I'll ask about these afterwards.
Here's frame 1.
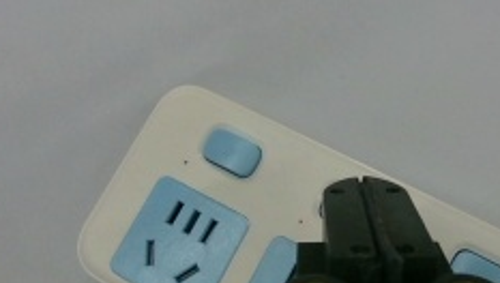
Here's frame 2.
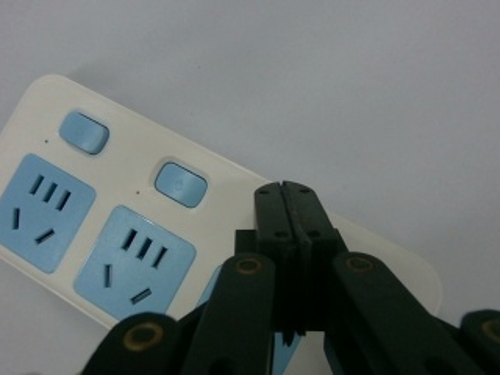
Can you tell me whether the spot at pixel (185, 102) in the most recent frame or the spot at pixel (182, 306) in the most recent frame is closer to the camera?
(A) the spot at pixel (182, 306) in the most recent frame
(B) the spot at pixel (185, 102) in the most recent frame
(A) the spot at pixel (182, 306) in the most recent frame
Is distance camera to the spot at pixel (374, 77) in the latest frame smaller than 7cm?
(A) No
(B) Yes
(A) No
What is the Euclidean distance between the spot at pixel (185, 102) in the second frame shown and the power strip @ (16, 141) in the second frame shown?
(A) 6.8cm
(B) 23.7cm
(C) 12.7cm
(A) 6.8cm
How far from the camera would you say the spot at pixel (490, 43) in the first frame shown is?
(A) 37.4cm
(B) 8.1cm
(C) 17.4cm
(C) 17.4cm
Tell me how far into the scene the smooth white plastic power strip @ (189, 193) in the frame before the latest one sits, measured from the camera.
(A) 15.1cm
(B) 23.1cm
(A) 15.1cm
